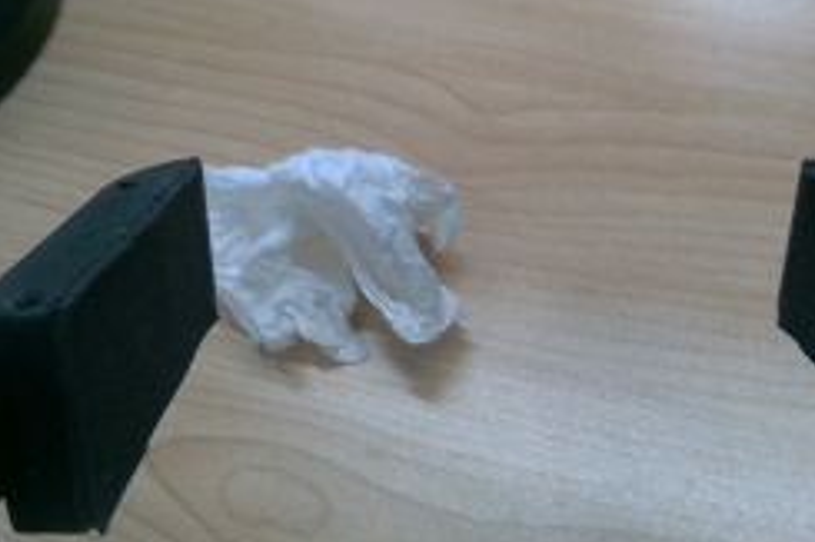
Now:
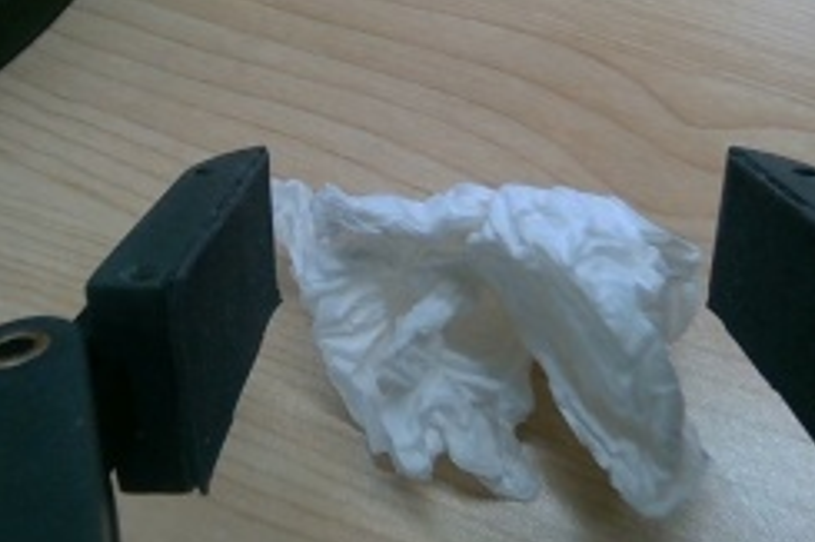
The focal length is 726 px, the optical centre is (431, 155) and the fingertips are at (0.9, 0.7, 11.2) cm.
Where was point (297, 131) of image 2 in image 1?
[199, 147]
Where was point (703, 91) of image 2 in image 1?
[492, 89]
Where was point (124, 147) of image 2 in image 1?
[73, 173]
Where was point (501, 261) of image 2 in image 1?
[308, 195]
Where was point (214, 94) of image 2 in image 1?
[138, 129]
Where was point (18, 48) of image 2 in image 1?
out of view
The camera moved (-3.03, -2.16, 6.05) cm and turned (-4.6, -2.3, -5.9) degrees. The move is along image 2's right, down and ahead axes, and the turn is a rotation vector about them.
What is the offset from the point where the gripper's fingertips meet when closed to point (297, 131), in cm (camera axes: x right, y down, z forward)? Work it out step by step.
Match in image 1: (199, 147)
Lens distortion: small
Without the rotation = (199, 147) rotated by (4.6, 2.3, 5.9) degrees = (235, 67)
Parallax in y = 67 − 131 = -64 px
Pixels from centre = 67 − 155 = -88 px
Depth = (focal length × move down − pixels from centre × move ahead) / parallax = (726 × (-2.16) − (-88) × 6.05) / (-64) = (-1568.16 − (-532.4)) / (-64) = -1035.76 / (-64) = 16.2 cm
Right of the camera = (x − centre x) × depth / focal length = (297 − 431) × 16.2 / 726 = -3.0 cm
Down from the camera = (y − centre y) × depth / focal length = (131 − 155) × 16.2 / 726 = -0.5 cm
Offset = (right, down, depth) − fingertips = (-3.0, -0.5, 16.2) − (0.9, 0.7, 11.2) = (-3.9, -1.2, 5.0) cm
Between the fingers? no
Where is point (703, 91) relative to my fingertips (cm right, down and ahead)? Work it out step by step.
Match in image 1: (492, 89)
Lens distortion: small
Without the rotation = (492, 89) rotated by (4.6, 2.3, 5.9) degrees = (532, 38)
Parallax in x = 532 − 703 = -171 px
Pixels from centre = 532 − 431 = 101 px
Depth = (focal length × move right − pixels from centre × move ahead) / parallax = (726 × (-3.03) − 101 × 6.05) / (-171) = (-2199.78 − 611.05) / (-171) = -2810.83 / (-171) = 16.4 cm
Right of the camera = (x − centre x) × depth / focal length = (703 − 431) × 16.4 / 726 = 6.1 cm
Down from the camera = (y − centre y) × depth / focal length = (91 − 155) × 16.4 / 726 = -1.4 cm
Offset = (right, down, depth) − fingertips = (6.1, -1.4, 16.4) − (0.9, 0.7, 11.2) = (5.2, -2.1, 5.2) cm
Between the fingers? no
